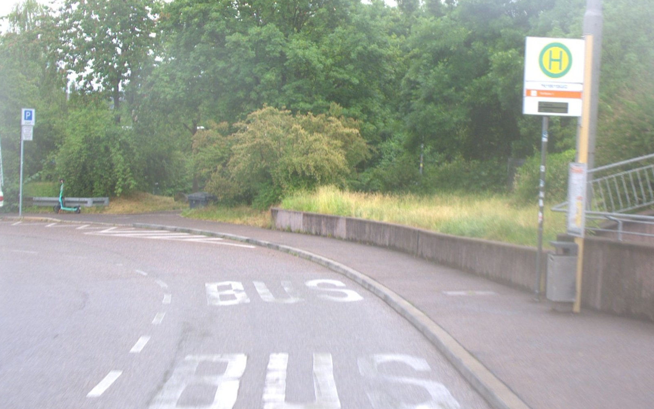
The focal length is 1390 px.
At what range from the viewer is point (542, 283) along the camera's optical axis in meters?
19.8

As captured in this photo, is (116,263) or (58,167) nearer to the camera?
(116,263)

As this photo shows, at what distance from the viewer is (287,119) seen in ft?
141

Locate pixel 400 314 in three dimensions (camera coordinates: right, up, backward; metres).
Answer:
(0.96, -1.43, -18.14)

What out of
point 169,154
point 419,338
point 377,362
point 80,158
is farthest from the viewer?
point 169,154

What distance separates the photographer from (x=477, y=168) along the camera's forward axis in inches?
2160

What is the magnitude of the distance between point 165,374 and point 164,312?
20.3 feet

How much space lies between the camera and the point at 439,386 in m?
11.5

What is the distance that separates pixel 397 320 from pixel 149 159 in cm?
3506

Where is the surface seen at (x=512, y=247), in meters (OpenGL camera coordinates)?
(2.87, -0.65, -21.54)

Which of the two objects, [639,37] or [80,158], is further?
[80,158]

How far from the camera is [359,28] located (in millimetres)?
47051

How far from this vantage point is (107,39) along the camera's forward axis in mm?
53521

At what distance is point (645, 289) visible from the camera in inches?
644

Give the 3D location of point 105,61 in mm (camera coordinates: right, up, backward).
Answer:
(-8434, 5389, -52727)

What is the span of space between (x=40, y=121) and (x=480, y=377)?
38.5 meters

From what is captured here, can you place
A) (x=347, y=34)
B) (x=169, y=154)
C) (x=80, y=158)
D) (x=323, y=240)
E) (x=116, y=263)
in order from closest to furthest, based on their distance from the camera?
(x=116, y=263) < (x=323, y=240) < (x=347, y=34) < (x=80, y=158) < (x=169, y=154)

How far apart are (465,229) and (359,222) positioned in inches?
310

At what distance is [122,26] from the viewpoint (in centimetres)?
5277

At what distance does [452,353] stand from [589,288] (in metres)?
3.94

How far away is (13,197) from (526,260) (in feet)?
101

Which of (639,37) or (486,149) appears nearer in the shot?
(639,37)

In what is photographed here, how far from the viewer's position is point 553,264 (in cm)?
1908
